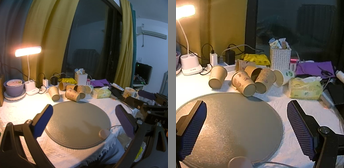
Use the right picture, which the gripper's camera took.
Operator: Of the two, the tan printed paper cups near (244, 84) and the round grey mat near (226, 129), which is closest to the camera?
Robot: the round grey mat
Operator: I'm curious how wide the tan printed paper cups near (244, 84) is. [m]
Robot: 0.062 meters
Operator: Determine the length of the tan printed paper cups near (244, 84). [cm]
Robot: 10.0 centimeters
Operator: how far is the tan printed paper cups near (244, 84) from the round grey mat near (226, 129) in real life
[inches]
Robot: 6.9 inches
